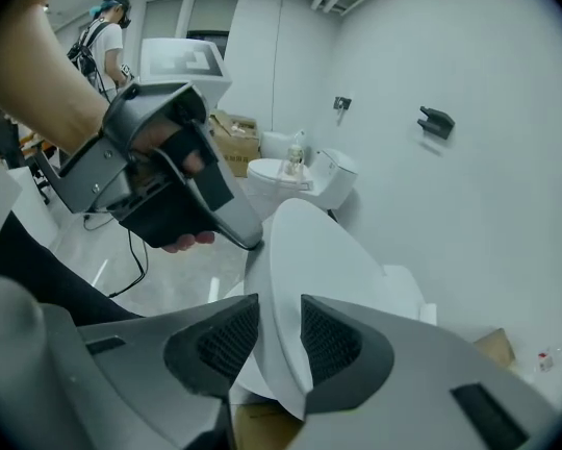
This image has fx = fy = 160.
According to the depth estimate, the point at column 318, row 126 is one hundred ninety-eight centimetres from the camera.
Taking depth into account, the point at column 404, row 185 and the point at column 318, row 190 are fifty-three centimetres apart.
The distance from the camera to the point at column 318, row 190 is one hundred four centimetres.
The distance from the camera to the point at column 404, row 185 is seventy-four centimetres.
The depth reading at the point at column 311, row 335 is nine centimetres.
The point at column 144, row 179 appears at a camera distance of ten centimetres.
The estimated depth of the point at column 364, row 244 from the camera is one hundred three centimetres.
